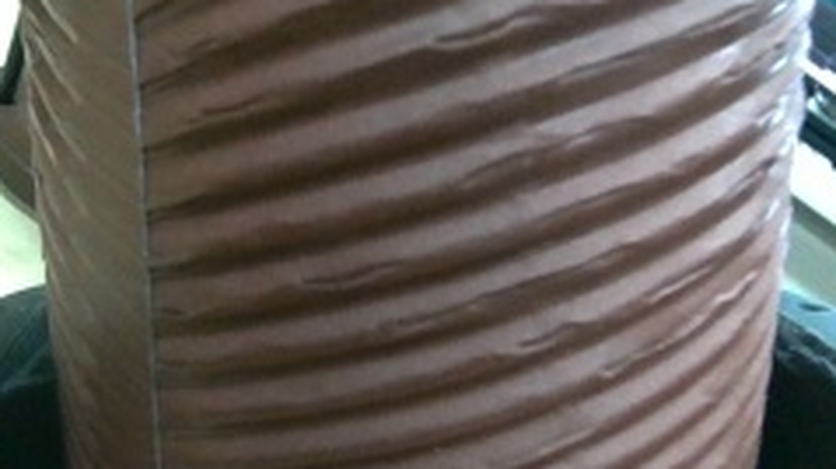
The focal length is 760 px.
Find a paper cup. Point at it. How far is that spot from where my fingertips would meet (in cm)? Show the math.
Where the fingertips would meet: pixel (390, 323), depth ≈ 11.2 cm
Paper cup: pixel (431, 264), depth ≈ 4.9 cm
Ahead = object depth - fingertip depth = 4.9 - 11.2 = -6.3 cm
Right of the fingertips ≈ -0.2 cm
Down from the fingertips ≈ -0.8 cm
Distance = √(ahead² + right² + down²) = √((-6.3)² + (-0.2)² + (-0.8)²) = 6.4 cm
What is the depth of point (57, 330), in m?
0.07
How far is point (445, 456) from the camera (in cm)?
5.4
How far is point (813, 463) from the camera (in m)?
0.07
